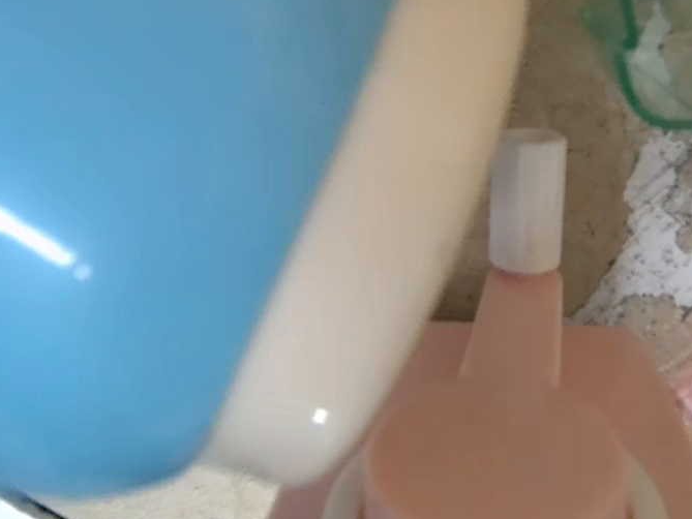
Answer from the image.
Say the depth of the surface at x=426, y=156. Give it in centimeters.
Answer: ~4.0 centimeters.
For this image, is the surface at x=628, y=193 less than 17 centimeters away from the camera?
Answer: Yep.
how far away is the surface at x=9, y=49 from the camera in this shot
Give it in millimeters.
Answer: ~36 millimeters.
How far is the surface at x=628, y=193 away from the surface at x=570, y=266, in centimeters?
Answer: ~1.8 centimeters.
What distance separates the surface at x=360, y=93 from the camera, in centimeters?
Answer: ~3.9 centimeters.
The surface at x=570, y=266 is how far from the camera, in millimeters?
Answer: ~133 millimeters.
